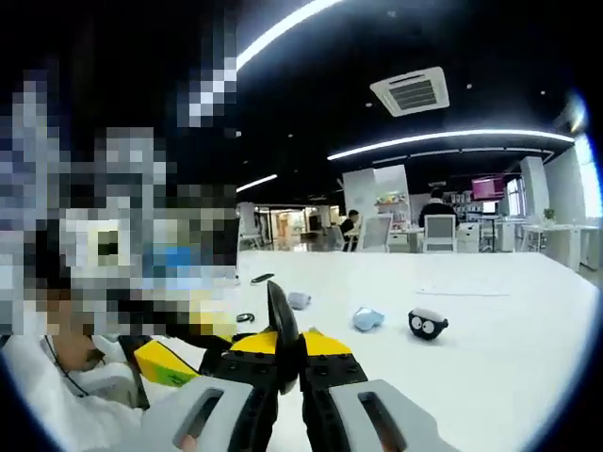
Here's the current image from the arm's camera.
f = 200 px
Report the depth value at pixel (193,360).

Pixel (193,360) sits about 236 millimetres away.

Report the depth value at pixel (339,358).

Pixel (339,358) sits about 74 millimetres away.

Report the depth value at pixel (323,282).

Pixel (323,282) sits about 517 millimetres away.

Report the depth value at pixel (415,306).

Pixel (415,306) sits about 297 millimetres away.

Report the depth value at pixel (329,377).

Pixel (329,377) sits about 61 millimetres away.

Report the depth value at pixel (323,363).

Pixel (323,363) sits about 70 millimetres away.

